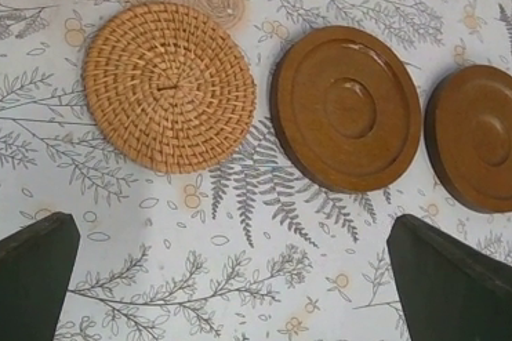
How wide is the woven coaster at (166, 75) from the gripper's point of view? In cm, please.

Somewhere near 9.8 cm.

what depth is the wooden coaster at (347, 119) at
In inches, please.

About 13.6 in.

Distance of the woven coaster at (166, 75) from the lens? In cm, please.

It's about 30.1 cm away.

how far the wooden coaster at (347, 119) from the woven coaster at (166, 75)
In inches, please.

approx 4.7 in

